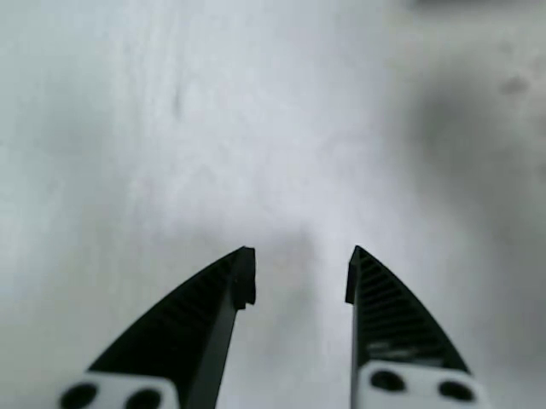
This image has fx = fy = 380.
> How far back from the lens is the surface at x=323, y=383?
5.5 in.
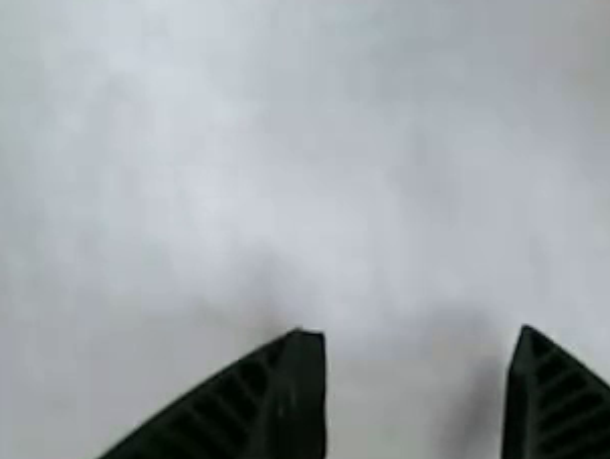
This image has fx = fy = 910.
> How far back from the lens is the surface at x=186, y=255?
5.7 in.
